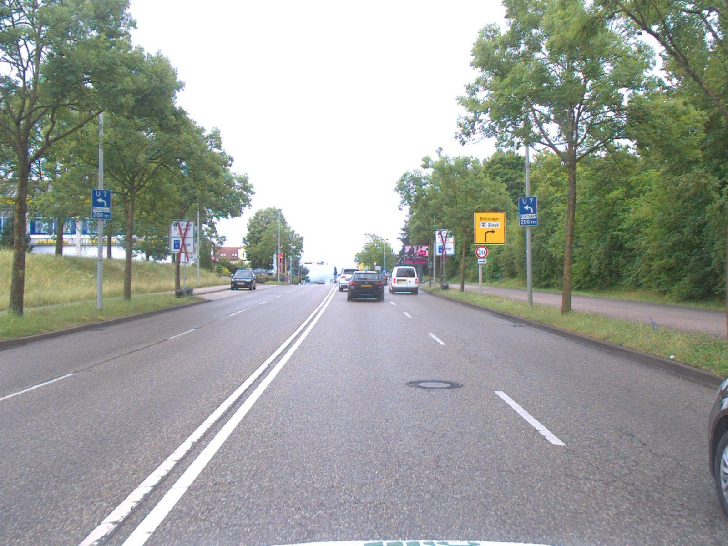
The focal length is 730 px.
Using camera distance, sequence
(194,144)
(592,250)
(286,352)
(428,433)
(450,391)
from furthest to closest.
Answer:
(592,250) > (194,144) > (286,352) > (450,391) > (428,433)

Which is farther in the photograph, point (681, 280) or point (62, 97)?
point (681, 280)

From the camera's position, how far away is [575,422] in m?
7.43

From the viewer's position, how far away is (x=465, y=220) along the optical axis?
39213 mm

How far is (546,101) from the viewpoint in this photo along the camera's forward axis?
70.8 ft

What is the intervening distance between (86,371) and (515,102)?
41.2 feet

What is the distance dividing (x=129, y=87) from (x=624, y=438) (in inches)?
606

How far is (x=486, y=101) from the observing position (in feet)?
72.1

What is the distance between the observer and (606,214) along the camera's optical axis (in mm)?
41637

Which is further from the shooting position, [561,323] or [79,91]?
[79,91]

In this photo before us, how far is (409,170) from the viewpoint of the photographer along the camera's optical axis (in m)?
51.2

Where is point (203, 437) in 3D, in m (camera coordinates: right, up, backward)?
(-1.46, -1.43, -6.73)

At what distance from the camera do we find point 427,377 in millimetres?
10437

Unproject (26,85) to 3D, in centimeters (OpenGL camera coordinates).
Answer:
(-898, 474, -1977)

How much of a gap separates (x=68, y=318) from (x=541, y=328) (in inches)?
538

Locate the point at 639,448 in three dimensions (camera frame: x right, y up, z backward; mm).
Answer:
(2435, -1479, -6447)

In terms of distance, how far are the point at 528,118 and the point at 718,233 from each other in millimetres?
9595

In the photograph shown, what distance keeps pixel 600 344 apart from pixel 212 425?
10557mm

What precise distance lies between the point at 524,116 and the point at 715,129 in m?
12.1

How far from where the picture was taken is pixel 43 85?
20234mm

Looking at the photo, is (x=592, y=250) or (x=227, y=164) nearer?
(x=227, y=164)

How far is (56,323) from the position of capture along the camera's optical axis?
20.5 m

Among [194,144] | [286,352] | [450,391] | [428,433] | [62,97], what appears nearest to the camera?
[428,433]
